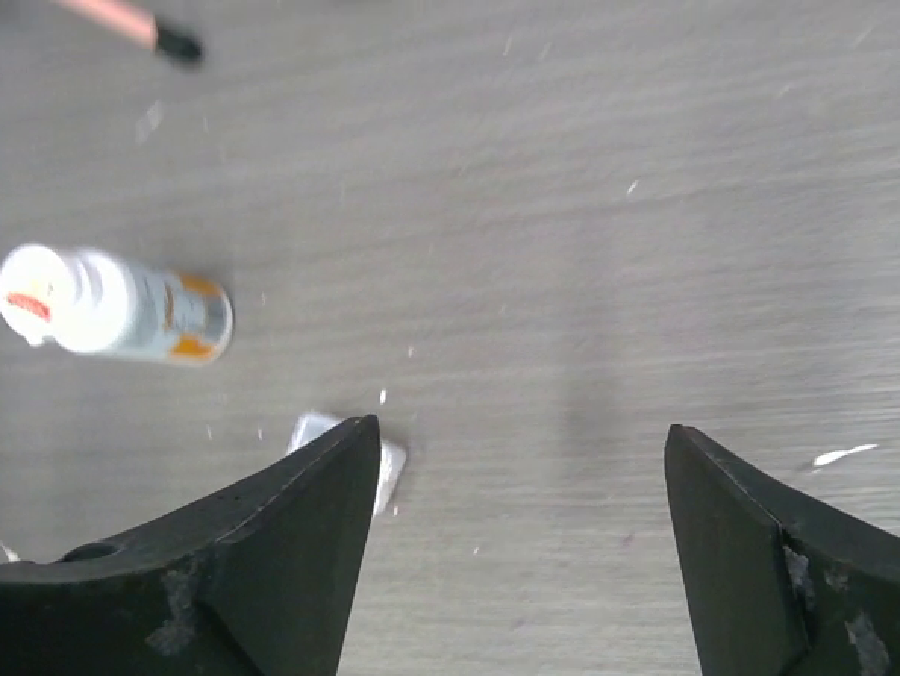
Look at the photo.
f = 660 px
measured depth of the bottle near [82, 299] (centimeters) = 30.1
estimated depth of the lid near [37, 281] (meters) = 0.292
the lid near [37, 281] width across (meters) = 0.034
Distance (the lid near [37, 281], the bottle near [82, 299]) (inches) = 0.7
